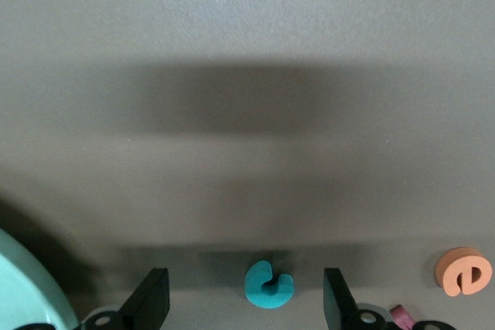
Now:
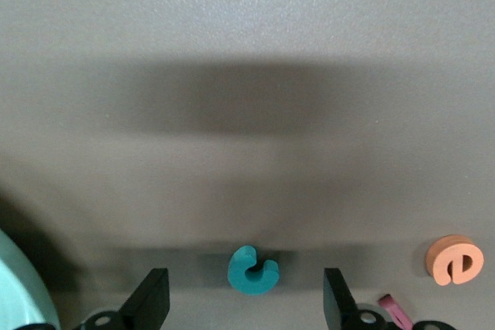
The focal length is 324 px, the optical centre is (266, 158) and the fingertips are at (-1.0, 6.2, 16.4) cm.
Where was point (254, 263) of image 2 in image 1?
[270, 277]
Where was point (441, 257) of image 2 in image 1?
[450, 269]
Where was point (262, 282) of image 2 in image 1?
[278, 296]
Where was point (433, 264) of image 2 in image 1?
[442, 276]
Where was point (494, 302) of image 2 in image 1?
out of view
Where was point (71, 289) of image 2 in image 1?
[86, 290]
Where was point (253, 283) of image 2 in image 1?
[269, 297]
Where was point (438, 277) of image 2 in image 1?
[448, 288]
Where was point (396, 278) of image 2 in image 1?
[406, 288]
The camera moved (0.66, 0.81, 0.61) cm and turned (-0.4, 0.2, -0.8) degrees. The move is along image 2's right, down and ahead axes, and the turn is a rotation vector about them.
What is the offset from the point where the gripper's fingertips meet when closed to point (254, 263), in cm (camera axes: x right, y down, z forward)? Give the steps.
In image 1: (270, 277)
Lens distortion: small
Corrected for the turn = (270, 277) rotated by (0.4, -0.2, 0.8) degrees = (267, 274)
Disparity in x = 267 − 254 = 13 px
Pixels from centre = 267 − 266 = 1 px
Depth = (focal length × move right − pixels from centre × move ahead) / disparity = (324 × 0.66 − 1 × 0.61) / 13 = (213.84 − 0.61) / 13 = 213.23 / 13 = 16.4 cm
Right of the camera = (x − centre x) × depth / focal length = (254 − 266) × 16.4 / 324 = -0.6 cm
Down from the camera = (y − centre y) × depth / focal length = (263 − 158) × 16.4 / 324 = 5.3 cm
Offset = (right, down, depth) − fingertips = (-0.6, 5.3, 16.4) − (-1.0, 6.2, 16.4) = (0.4, -0.9, 0.0) cm
Is that point where the fingertips would close? yes
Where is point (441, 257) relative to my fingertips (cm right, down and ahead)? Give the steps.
In image 1: (450, 269)
Lens distortion: small
Corrected for the turn = (450, 269) rotated by (0.4, -0.2, 0.8) degrees = (447, 269)
Disparity in y = 269 − 257 = 12 px
Pixels from centre = 269 − 158 = 111 px
Depth = (focal length × move down − pixels from centre × move ahead) / disparity = (324 × 0.81 − 111 × 0.61) / 12 = (262.44 − 67.71) / 12 = 194.73 / 12 = 16.2 cm
Right of the camera ≈ 8.9 cm
Down from the camera ≈ 5.0 cm
Offset = (right, down, depth) − fingertips = (8.9, 5.0, 16.2) − (-1.0, 6.2, 16.4) = (9.9, -1.2, -0.2) cm
Is that point where the fingertips would close? no
